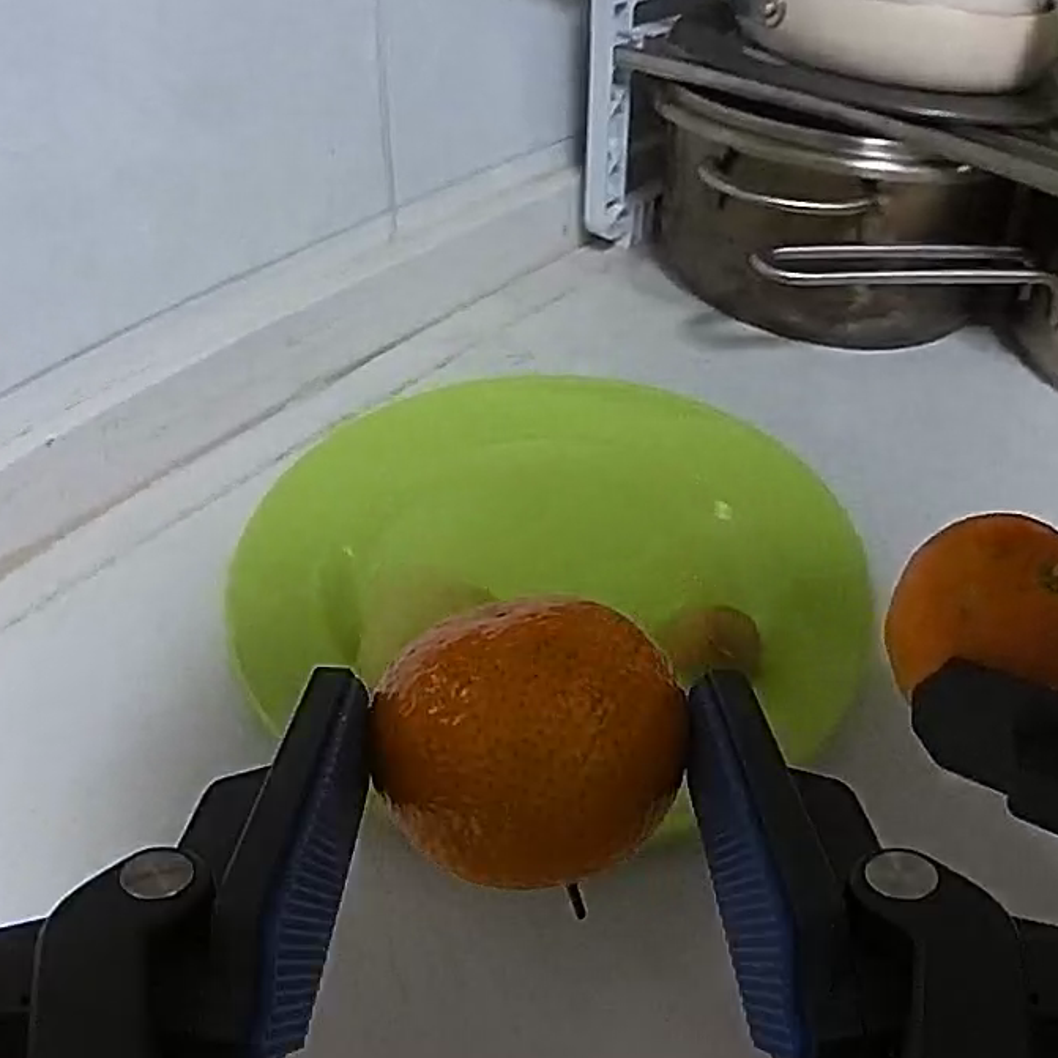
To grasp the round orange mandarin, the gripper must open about 1.5 inches.
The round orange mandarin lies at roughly 4.1 inches from the camera.
